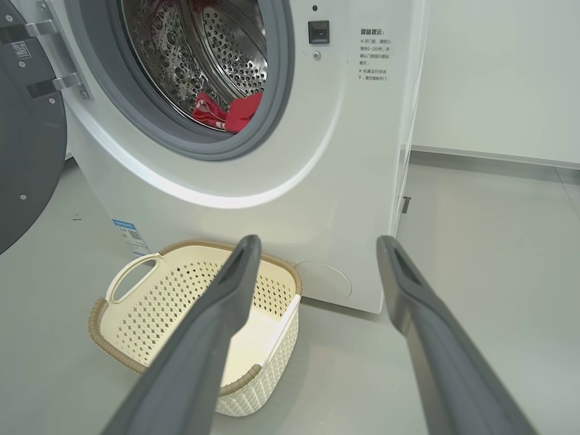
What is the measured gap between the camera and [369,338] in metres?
0.510

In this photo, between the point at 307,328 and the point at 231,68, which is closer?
the point at 307,328

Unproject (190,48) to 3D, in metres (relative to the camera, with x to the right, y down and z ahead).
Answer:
(-0.228, -0.388, 0.714)

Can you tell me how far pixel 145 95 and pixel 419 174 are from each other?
0.803 meters

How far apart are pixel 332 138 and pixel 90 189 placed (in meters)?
1.057

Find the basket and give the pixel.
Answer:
(101, 327)

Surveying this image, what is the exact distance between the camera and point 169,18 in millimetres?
667

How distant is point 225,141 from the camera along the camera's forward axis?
1.425ft

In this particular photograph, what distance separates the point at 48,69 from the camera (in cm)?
43.8

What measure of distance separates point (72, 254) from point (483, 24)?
46.74 inches

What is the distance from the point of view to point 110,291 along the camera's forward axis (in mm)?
455

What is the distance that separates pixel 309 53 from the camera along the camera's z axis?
32.8 cm

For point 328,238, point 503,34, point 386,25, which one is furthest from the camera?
point 503,34

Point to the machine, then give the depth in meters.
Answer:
[283, 180], 0.432 meters

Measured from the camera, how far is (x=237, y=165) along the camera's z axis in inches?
17.80

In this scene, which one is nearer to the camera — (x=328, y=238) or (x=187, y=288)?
(x=328, y=238)

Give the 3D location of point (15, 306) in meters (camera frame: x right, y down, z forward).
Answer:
(-0.616, 0.198, 0.656)

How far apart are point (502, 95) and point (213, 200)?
31.12 inches

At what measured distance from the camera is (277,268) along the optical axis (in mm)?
491

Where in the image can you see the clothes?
(234, 111)
